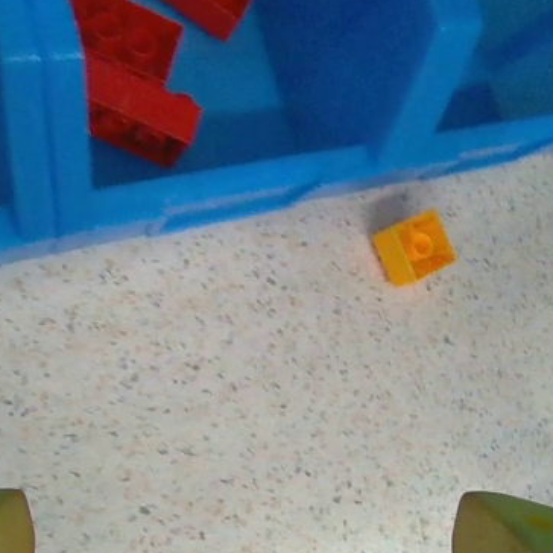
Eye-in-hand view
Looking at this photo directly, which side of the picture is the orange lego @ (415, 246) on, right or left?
right
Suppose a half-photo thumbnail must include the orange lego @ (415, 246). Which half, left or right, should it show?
right
